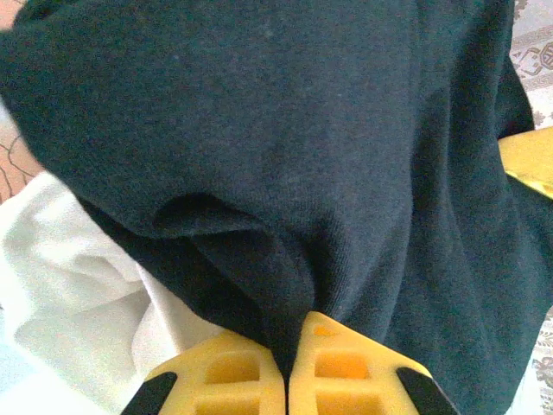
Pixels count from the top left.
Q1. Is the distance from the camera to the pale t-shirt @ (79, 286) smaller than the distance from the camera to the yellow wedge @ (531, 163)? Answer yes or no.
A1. Yes.

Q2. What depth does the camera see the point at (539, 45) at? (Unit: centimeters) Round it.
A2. Approx. 38 cm.

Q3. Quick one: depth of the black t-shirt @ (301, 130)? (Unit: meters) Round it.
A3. Approx. 0.07 m.

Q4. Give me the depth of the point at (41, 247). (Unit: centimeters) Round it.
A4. Approx. 9 cm.

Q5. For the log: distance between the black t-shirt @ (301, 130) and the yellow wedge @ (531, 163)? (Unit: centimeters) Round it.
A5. Approx. 15 cm.

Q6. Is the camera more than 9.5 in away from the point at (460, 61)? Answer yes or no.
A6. No.

